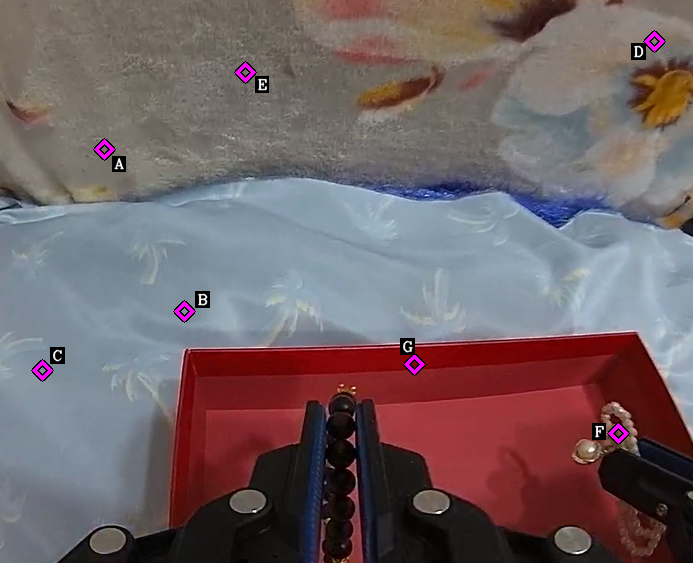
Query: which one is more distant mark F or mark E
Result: Mark E.
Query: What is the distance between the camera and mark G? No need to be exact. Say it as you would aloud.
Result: Twenty-one centimetres.
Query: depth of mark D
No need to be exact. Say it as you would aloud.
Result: Twenty-two centimetres.
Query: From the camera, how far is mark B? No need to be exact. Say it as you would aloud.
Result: Twenty-five centimetres.
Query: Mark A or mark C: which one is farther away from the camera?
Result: Mark A.
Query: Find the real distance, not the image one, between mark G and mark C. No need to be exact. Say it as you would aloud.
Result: Twenty centimetres.
